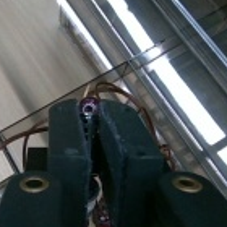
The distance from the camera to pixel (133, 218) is 0.081 m.
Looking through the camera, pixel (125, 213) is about 0.081 m away.
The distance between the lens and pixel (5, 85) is 0.239 m.
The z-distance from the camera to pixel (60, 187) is 0.070 m.
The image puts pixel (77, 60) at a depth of 0.254 m.
